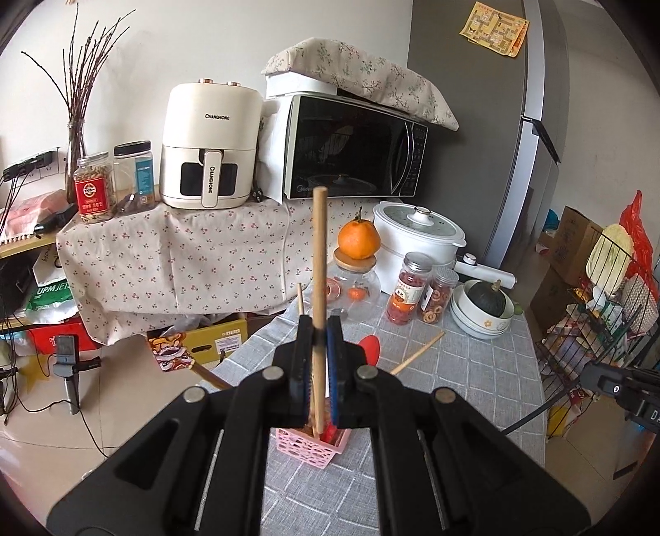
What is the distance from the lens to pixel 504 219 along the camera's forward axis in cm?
66.0

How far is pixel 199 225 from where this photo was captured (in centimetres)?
51.9

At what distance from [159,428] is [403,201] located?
3.241 feet

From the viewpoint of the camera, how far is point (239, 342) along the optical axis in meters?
0.648

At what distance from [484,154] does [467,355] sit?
0.652m

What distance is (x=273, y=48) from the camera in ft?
2.030

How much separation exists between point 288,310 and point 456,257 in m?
0.434

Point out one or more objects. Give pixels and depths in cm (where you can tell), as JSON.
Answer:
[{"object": "chopstick", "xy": [319, 288], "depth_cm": 12.2}, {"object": "red spoon", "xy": [368, 346]}, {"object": "pink basket", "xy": [307, 447], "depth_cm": 21.7}]

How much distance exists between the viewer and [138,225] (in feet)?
1.452

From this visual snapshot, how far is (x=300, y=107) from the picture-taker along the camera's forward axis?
1.514 feet

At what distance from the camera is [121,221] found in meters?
0.419

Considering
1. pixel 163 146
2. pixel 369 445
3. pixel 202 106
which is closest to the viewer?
pixel 369 445

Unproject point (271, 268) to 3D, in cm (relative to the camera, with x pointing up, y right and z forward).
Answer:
(-2.4, -12.5, 66.9)

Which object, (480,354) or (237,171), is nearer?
(480,354)

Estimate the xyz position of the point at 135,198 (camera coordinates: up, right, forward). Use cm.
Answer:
(13.5, -40.4, 44.4)

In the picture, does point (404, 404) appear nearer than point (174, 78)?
Yes

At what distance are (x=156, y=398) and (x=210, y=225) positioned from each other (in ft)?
1.559

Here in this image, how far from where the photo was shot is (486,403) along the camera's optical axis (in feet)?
1.081
